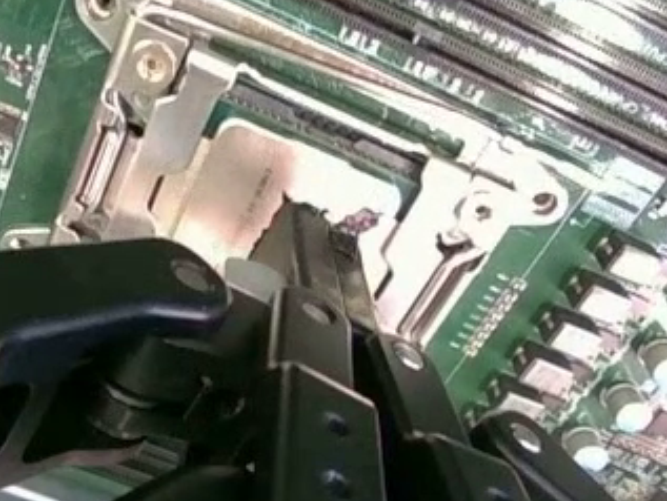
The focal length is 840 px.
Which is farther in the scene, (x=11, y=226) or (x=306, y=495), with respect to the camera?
(x=11, y=226)

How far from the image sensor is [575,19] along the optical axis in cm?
15.5

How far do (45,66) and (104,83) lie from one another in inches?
0.50

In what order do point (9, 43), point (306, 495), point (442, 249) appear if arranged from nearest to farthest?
1. point (306, 495)
2. point (9, 43)
3. point (442, 249)

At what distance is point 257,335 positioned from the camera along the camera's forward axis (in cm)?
11.7

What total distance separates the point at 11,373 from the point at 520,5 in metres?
0.109

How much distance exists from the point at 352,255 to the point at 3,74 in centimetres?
7.5

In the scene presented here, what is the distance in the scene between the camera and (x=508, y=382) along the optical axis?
19.1 centimetres

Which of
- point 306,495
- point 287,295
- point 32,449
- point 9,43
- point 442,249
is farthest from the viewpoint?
point 442,249

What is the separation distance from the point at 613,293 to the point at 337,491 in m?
0.111

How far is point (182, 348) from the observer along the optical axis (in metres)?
0.107

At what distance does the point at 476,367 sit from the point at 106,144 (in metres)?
0.096

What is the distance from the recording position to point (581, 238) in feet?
0.586

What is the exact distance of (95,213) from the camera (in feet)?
0.546

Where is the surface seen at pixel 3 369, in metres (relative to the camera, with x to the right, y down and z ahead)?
(-0.035, 0.012, 0.084)

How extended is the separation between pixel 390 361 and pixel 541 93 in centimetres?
6.7

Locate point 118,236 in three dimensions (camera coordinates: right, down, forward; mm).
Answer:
(-44, -3, 167)

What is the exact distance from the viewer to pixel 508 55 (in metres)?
0.157

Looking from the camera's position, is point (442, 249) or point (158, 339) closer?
point (158, 339)

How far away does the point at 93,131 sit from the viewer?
0.157m

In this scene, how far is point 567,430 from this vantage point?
0.204m

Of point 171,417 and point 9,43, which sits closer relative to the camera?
point 171,417

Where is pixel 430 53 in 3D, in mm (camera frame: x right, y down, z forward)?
(17, -35, 154)
